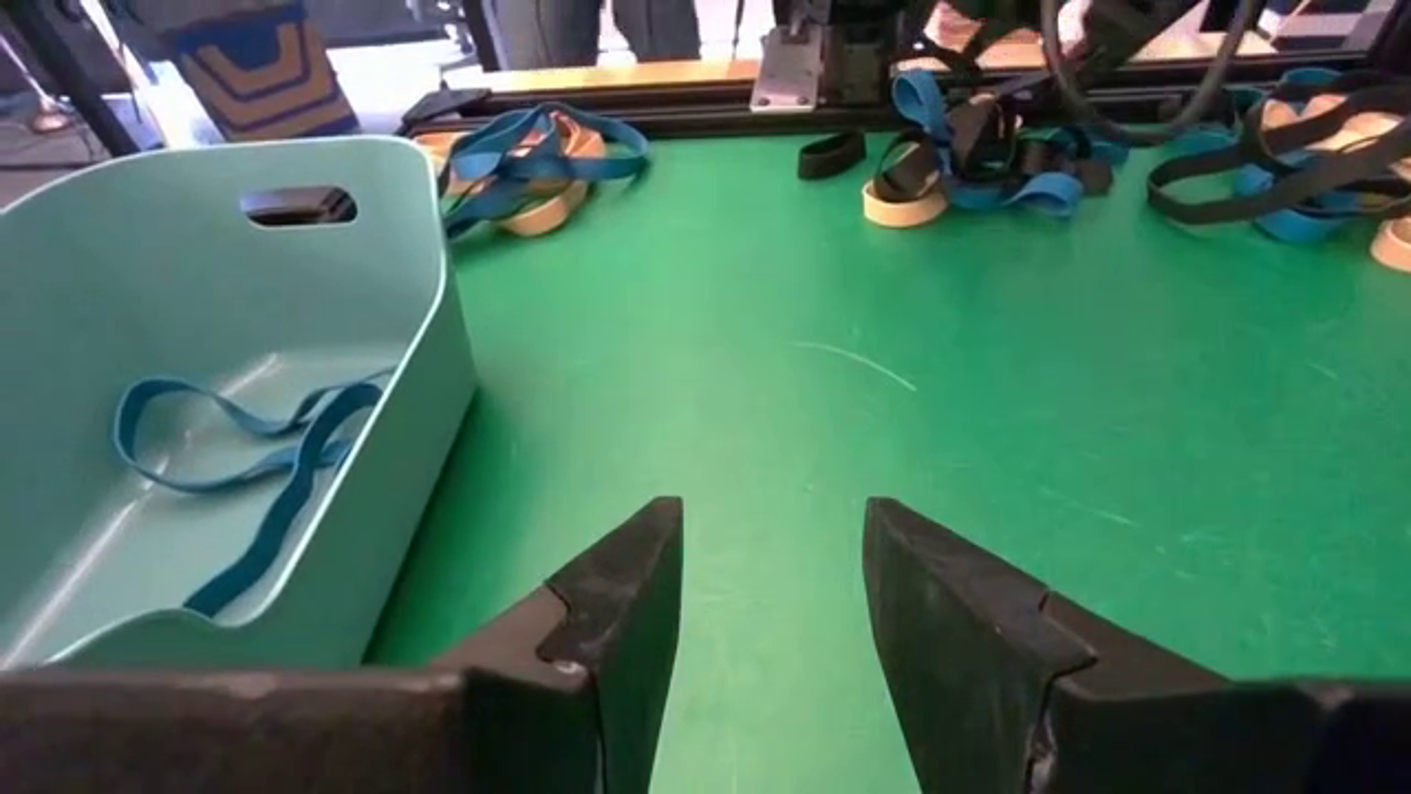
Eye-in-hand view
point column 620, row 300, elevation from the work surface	0.000 m
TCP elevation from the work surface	0.155 m
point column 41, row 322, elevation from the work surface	0.082 m
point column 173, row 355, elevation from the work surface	0.035 m
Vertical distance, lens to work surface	0.246 m
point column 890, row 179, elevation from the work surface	0.023 m
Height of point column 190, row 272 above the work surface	0.067 m
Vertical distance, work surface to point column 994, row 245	0.000 m
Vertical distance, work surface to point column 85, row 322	0.071 m
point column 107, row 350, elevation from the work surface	0.056 m
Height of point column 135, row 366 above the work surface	0.043 m
